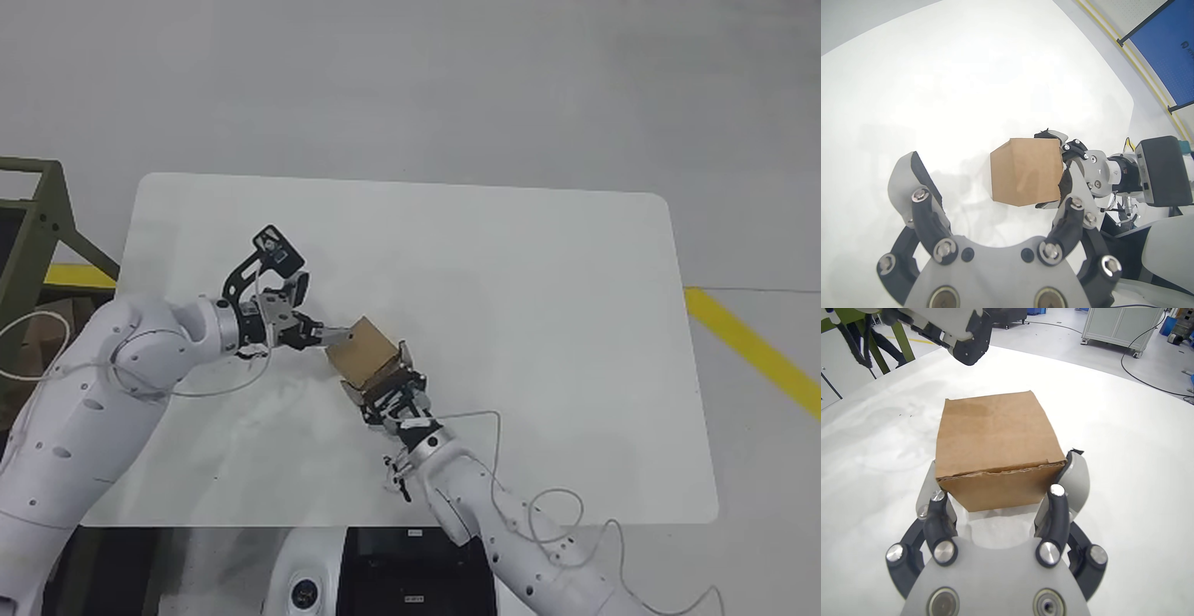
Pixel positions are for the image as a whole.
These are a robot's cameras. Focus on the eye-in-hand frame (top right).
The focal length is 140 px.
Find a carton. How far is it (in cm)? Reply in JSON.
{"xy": [1025, 172], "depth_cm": 16.8}
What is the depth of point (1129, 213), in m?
0.217
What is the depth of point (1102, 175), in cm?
20.7
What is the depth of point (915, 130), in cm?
20.2
